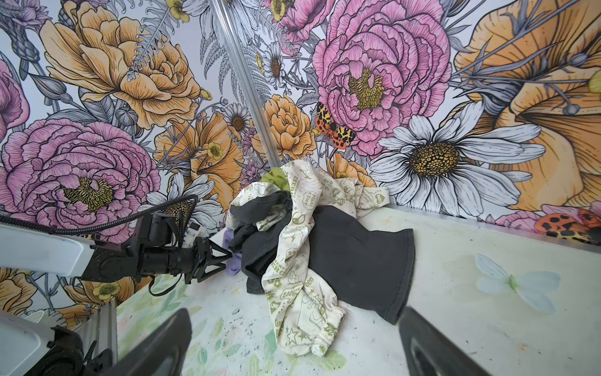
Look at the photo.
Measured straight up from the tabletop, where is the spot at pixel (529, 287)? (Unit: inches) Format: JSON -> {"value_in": 0.0}
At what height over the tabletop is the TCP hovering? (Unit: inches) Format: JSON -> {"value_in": 11.6}
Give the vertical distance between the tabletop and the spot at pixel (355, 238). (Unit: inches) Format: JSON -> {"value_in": 1.1}
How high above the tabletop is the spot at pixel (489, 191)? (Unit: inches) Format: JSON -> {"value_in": 2.4}
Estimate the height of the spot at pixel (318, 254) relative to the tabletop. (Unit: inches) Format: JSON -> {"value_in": 1.6}
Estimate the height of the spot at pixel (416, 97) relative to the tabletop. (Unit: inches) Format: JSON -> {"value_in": 10.3}
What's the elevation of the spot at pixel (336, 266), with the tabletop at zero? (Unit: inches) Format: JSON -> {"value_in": 0.8}
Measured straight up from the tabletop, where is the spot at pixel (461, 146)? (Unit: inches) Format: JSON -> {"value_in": 6.1}
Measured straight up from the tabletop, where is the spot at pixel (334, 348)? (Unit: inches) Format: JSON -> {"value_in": 0.0}
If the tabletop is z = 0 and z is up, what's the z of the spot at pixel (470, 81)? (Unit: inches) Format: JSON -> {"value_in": 10.8}
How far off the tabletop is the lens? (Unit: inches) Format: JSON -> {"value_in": 14.9}
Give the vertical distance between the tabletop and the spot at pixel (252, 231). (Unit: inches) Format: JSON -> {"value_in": 3.6}
